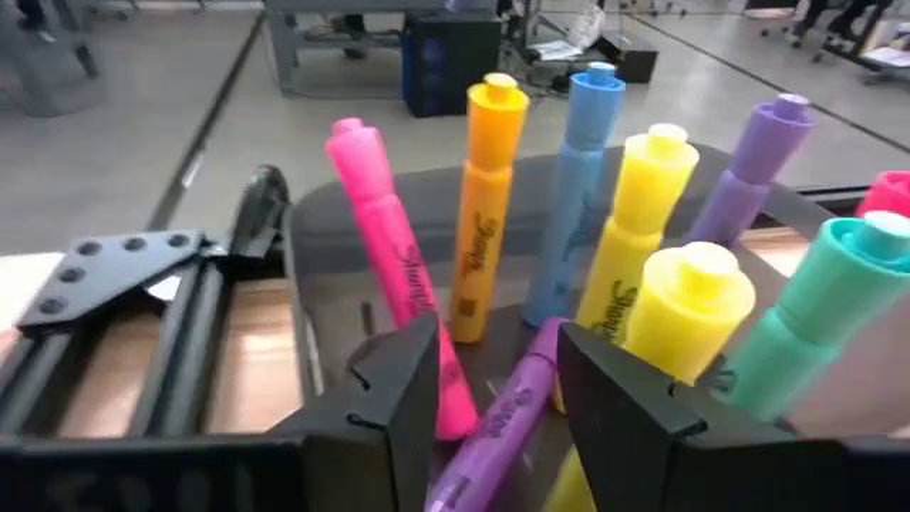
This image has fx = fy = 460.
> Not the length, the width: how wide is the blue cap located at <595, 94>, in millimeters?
~17 mm
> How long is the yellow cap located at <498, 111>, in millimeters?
~30 mm
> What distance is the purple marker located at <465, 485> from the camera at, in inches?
~5.6 in
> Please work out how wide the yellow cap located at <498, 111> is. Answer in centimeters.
~1.7 cm
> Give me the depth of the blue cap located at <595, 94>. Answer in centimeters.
~15.4 cm
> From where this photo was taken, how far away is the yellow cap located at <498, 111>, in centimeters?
~14.4 cm
